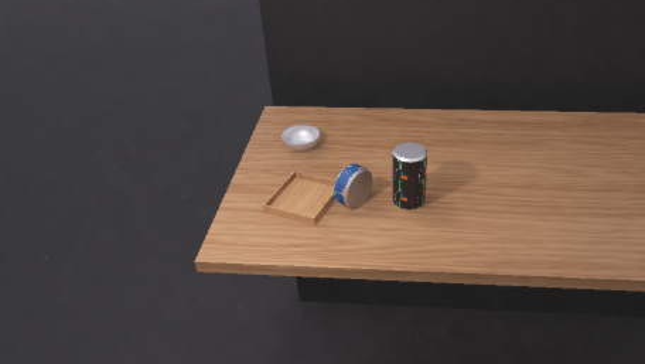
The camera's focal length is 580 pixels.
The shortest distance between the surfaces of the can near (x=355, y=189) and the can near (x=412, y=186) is 41 mm.
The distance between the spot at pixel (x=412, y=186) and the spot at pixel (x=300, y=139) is 371 mm.
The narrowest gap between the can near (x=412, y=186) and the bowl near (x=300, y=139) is 241 mm.
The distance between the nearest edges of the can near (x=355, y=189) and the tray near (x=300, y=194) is 15 mm.
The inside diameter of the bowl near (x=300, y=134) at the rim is 85 mm.
